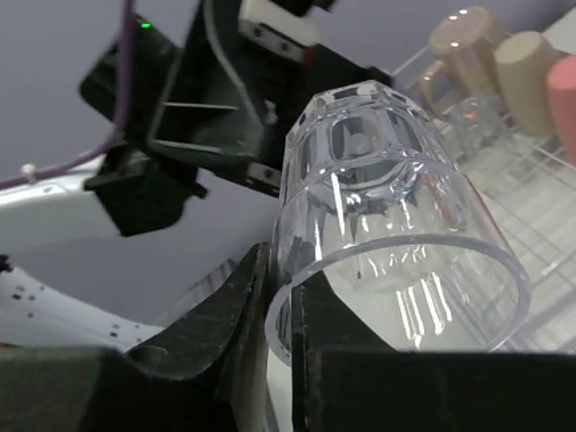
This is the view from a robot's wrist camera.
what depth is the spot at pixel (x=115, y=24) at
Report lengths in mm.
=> 674 mm
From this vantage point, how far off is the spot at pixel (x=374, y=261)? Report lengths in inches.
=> 6.7 in
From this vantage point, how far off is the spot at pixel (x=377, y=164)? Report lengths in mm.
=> 140 mm
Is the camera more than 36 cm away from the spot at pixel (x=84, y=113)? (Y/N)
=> Y
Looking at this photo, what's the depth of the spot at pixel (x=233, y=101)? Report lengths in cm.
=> 24.8 cm
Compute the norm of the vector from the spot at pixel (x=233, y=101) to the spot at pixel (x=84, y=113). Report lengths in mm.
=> 553 mm
